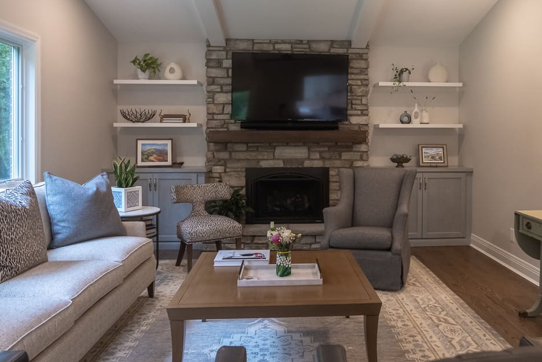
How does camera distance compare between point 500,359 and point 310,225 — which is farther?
point 310,225

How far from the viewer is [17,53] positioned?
153 inches

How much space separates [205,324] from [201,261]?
0.42 m

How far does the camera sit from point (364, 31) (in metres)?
4.84

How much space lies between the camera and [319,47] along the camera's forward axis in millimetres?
5219

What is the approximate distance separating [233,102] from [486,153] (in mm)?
2874

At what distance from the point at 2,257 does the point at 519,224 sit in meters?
3.28

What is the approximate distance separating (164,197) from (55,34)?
192cm

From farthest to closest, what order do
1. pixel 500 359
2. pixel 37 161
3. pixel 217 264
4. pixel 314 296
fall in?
pixel 37 161
pixel 217 264
pixel 314 296
pixel 500 359

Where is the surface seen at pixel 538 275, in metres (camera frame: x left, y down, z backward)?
(-2.31, 0.81, -3.66)

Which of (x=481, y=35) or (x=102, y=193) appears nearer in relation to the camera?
(x=102, y=193)

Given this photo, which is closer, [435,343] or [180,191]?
[435,343]

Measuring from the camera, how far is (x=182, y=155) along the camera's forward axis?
220 inches

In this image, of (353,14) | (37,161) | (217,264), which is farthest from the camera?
(353,14)

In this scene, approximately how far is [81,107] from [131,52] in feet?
3.83

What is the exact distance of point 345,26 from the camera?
194 inches

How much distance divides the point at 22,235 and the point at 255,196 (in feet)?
9.45

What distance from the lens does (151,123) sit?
521cm

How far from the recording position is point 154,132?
559cm

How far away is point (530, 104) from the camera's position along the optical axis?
3692 mm

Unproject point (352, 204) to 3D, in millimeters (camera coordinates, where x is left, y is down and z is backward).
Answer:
(-768, 215, -4117)

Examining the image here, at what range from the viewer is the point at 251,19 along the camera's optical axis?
4857 mm

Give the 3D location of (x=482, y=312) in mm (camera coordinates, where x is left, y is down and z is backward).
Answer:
(-1508, 935, -3085)
